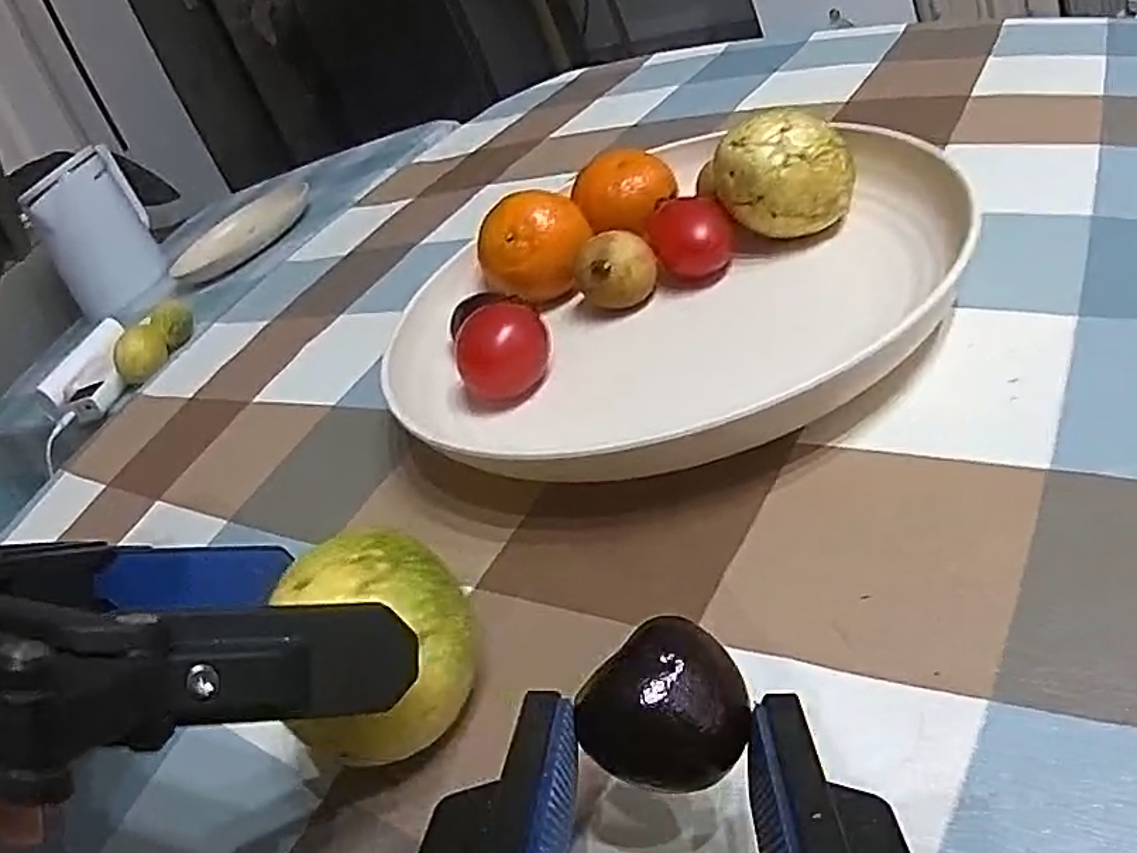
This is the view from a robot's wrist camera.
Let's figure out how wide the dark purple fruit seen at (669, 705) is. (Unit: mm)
23 mm
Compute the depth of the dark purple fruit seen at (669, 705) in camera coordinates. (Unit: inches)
4.6 in
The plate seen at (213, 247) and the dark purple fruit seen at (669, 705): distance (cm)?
101.7 cm
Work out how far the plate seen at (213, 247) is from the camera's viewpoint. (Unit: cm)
91.0 cm
